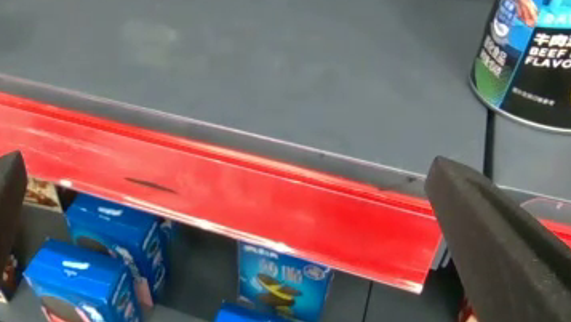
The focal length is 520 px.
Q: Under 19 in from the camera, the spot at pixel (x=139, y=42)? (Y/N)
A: Y
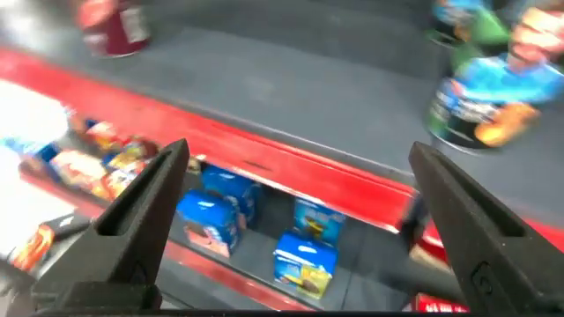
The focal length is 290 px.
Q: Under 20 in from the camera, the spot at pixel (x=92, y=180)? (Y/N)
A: N
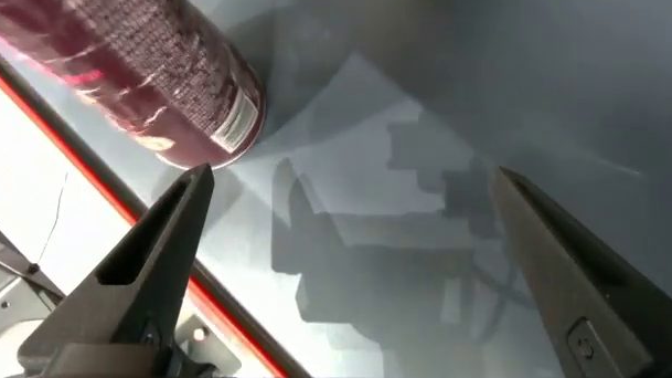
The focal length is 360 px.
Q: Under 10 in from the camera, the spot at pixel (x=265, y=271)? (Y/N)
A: Y
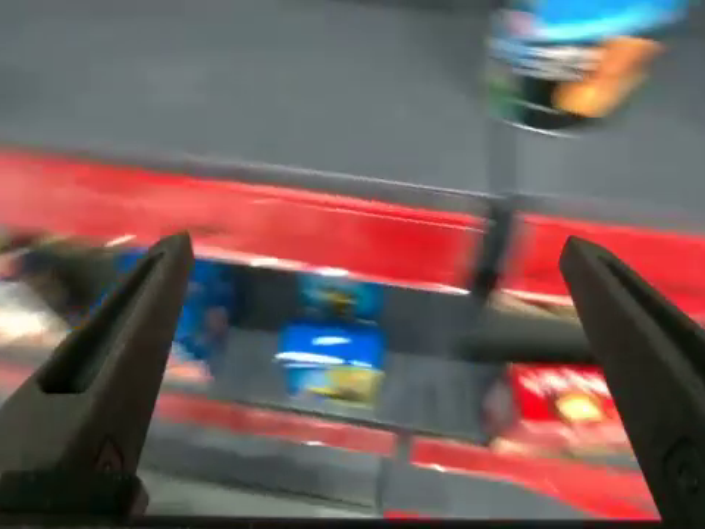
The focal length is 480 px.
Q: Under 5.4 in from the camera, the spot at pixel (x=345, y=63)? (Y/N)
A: N
